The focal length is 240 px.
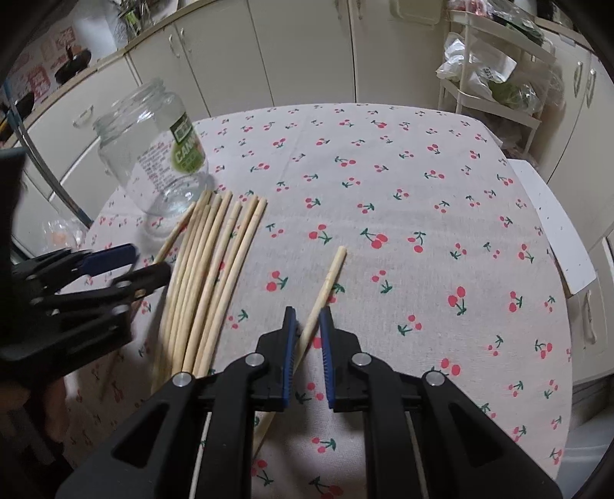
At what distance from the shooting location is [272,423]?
0.102 metres

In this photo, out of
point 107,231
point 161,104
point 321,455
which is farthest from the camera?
point 107,231

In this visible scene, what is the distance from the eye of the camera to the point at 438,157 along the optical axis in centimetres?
18.3

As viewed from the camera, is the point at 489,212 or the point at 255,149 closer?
the point at 489,212

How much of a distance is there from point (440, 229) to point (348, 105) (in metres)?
0.204

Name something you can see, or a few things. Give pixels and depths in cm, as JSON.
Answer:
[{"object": "cherry-print desk", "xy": [422, 192], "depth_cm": 16.5}, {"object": "single chopstick", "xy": [326, 284], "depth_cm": 13.7}]

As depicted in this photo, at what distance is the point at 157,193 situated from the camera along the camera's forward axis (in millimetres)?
161

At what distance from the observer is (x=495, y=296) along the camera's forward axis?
0.114 metres

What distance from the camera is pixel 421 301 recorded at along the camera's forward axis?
0.124 m

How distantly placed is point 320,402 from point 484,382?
93mm

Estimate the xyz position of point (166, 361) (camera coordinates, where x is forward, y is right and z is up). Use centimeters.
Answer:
(12.4, -9.3, -6.8)

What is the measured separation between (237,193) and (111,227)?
0.571ft

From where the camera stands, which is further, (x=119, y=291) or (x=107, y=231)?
(x=107, y=231)

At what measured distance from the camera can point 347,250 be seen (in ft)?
0.490

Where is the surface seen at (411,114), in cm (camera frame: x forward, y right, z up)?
(22.4, 12.3, 17.0)

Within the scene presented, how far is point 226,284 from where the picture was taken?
0.485 feet

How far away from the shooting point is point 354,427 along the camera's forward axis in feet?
0.311

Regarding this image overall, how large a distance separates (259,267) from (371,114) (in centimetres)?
21.8
